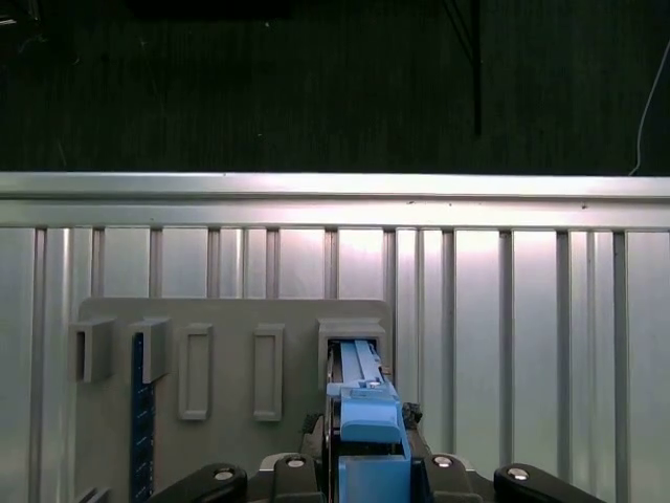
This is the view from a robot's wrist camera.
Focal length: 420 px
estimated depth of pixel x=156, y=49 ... 1107 millimetres.
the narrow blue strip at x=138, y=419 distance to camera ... 248 millimetres.
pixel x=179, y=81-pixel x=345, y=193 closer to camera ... Pixel x=345, y=193.
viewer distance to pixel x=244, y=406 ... 264 millimetres.
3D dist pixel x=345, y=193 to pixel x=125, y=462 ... 227 millimetres.
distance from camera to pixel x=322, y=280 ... 279 millimetres.
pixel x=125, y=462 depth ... 264 millimetres.
